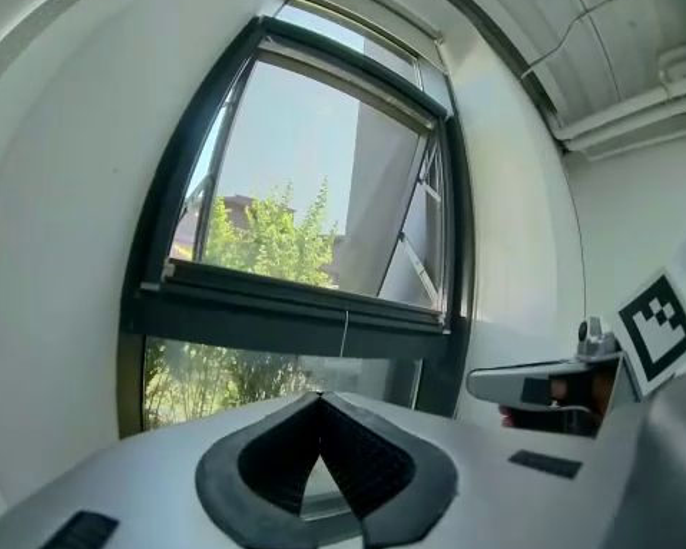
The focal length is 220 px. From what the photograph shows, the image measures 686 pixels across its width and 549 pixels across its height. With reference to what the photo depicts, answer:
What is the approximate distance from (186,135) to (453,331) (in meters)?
0.769

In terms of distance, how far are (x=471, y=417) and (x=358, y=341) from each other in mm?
403

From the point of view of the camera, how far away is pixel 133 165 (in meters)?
0.190

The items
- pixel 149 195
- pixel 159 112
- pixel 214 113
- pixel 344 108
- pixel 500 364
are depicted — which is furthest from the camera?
pixel 344 108

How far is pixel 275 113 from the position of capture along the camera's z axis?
1.795 ft

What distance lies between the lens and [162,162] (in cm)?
26.2

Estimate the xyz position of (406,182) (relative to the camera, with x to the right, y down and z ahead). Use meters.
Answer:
(0.239, -0.344, 0.781)

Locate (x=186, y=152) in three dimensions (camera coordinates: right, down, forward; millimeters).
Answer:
(-267, -220, 298)

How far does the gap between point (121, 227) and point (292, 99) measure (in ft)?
2.047

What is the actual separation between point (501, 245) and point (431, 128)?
523 mm

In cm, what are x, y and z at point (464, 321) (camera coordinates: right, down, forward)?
(34.1, 12.7, 56.3)

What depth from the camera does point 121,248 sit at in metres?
0.205

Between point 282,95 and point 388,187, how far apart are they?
0.462 meters

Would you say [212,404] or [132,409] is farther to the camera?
[212,404]

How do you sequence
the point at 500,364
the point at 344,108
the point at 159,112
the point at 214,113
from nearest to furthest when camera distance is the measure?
the point at 159,112 < the point at 214,113 < the point at 500,364 < the point at 344,108

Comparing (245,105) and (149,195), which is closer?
(149,195)

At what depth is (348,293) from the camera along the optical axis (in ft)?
1.473

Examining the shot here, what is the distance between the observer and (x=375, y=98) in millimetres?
650

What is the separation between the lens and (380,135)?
70.9 cm

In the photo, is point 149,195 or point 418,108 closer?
point 149,195

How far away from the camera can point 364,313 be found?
456mm

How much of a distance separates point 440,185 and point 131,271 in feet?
2.720

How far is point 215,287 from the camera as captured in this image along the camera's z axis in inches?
12.66
